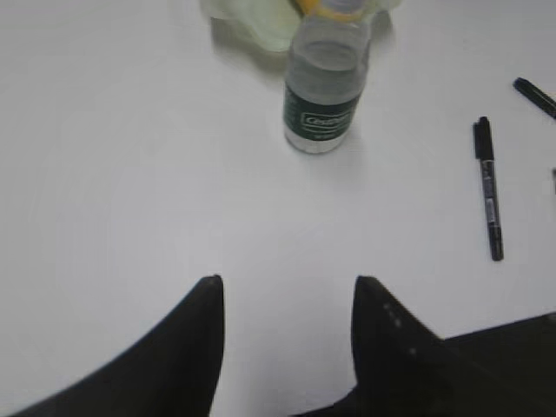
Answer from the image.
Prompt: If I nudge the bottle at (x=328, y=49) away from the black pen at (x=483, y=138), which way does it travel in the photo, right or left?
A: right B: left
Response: B

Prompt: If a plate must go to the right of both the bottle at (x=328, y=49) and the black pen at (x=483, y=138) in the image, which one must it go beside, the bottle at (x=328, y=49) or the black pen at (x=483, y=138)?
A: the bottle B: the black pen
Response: B

